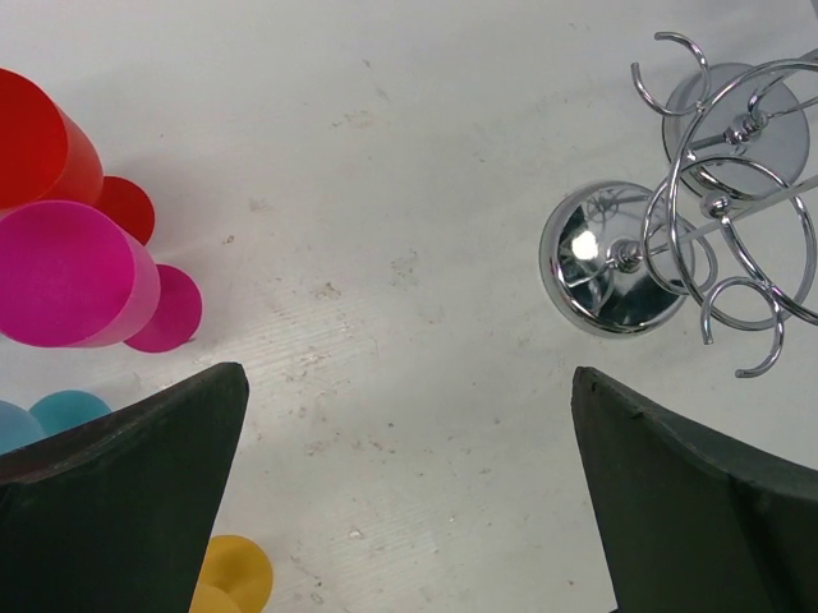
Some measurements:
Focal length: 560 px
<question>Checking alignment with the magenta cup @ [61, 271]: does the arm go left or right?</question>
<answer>left</answer>
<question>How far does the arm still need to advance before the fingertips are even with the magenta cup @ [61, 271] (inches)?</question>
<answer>around 5.1in</answer>
